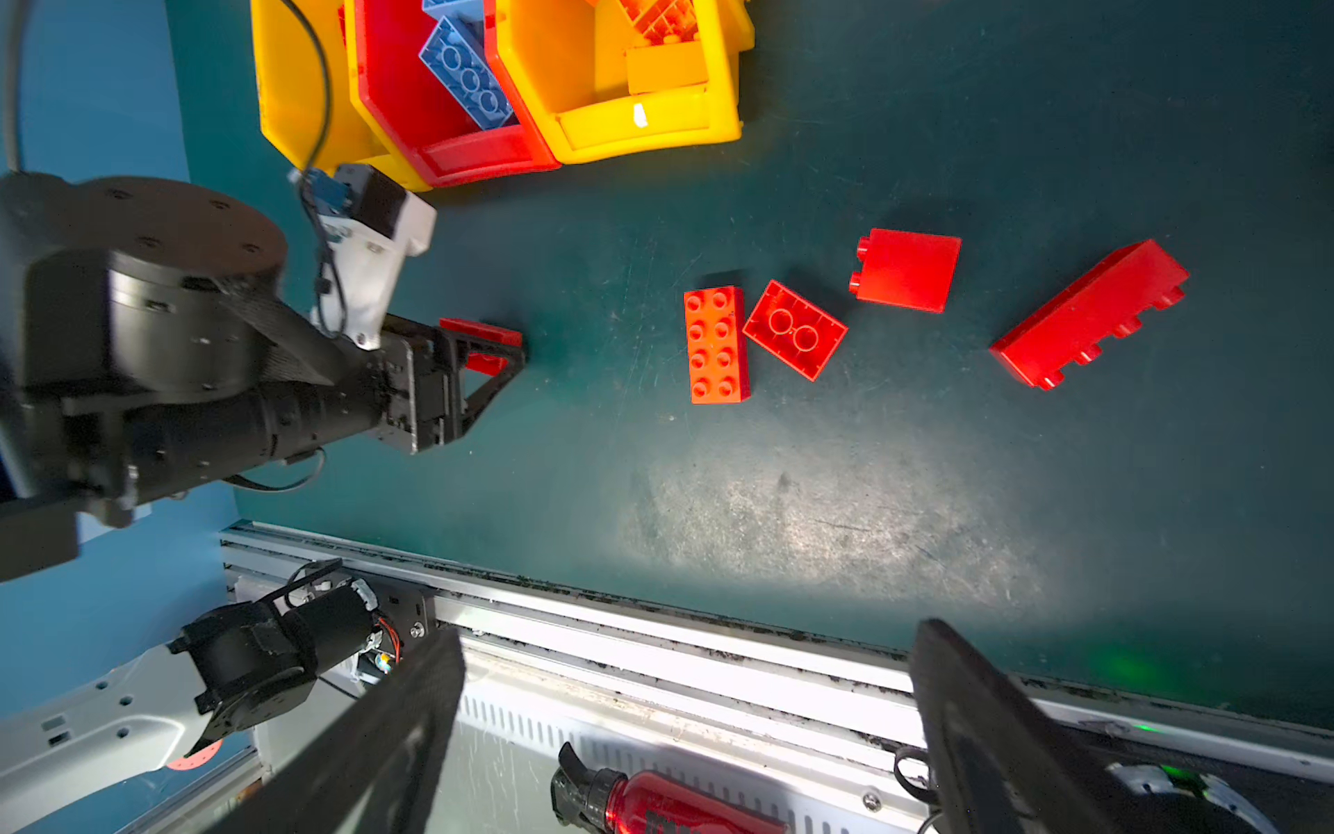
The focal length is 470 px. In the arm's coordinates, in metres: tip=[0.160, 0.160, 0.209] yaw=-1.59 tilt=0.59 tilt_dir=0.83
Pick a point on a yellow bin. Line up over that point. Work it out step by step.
Yellow bin: at (563, 36)
Going straight down, the gripper lands at: (817, 451)
Offset right in the image ≈ -0.146 m
Offset up in the image ≈ 0.229 m
Image right, in the arm's axes = (cos(yaw), sin(yaw)) = (cos(-1.59), sin(-1.59)) = (-0.019, -1.000)
Image up, in the arm's axes = (-sin(yaw), cos(yaw)) = (1.000, -0.019)
Move = offset right × image right + offset up × image up = -0.146 × (-0.019, -1.000) + 0.229 × (1.000, -0.019) = (0.232, 0.142) m
Goal = tip + move = (0.160, 0.160) + (0.232, 0.142) = (0.392, 0.302) m
Length of the move = √(0.232² + 0.142²) = 0.272 m
Lined up to begin with (within 0.02 m)? 0.272 ≥ 0.02, so no
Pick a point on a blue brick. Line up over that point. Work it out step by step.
Blue brick: at (451, 53)
Going straight down, the gripper lands at: (817, 451)
Offset right in the image ≈ -0.235 m
Offset up in the image ≈ 0.240 m
Image right, in the arm's axes = (cos(yaw), sin(yaw)) = (cos(-1.59), sin(-1.59)) = (-0.019, -1.000)
Image up, in the arm's axes = (-sin(yaw), cos(yaw)) = (1.000, -0.019)
Move = offset right × image right + offset up × image up = -0.235 × (-0.019, -1.000) + 0.240 × (1.000, -0.019) = (0.244, 0.230) m
Goal = tip + move = (0.160, 0.160) + (0.244, 0.230) = (0.404, 0.390) m
Length of the move = √(0.244² + 0.230²) = 0.335 m
Lined up to begin with (within 0.02 m)? 0.335 ≥ 0.02, so no
